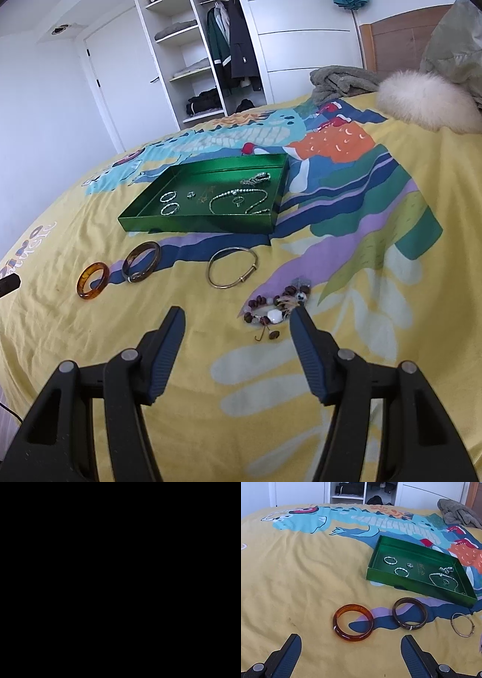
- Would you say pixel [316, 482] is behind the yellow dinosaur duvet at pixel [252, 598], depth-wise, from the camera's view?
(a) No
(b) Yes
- (b)
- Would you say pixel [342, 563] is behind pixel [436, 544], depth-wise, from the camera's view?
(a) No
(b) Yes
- (a)
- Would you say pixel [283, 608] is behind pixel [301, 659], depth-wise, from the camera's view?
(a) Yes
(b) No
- (a)
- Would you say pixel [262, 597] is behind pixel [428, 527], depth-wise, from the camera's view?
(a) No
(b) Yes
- (a)
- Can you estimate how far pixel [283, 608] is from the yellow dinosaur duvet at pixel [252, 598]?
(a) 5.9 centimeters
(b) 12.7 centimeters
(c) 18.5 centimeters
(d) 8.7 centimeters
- (d)
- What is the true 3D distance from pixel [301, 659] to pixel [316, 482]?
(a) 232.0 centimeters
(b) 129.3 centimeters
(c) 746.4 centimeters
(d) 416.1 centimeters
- (a)
